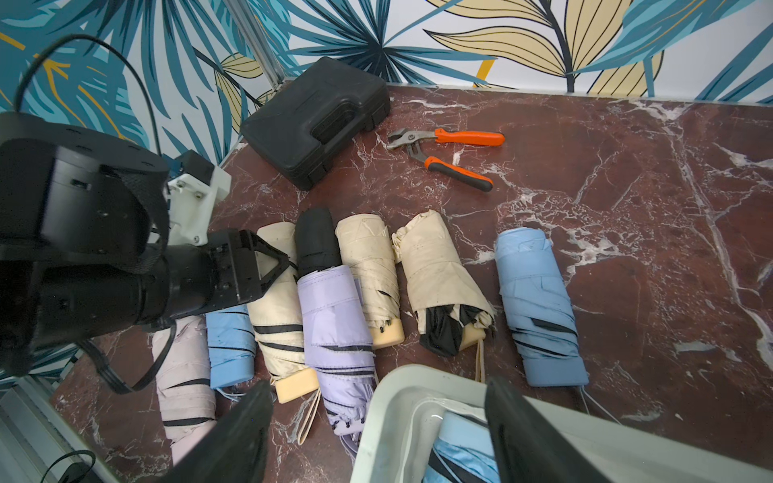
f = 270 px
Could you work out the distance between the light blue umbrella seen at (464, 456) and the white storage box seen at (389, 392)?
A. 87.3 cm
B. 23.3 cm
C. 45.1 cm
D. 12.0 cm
D.
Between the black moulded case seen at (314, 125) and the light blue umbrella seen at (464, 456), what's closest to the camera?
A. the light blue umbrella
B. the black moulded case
A.
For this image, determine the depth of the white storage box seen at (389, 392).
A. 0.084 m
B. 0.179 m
B.
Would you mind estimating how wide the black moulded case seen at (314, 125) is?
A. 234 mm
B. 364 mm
A.
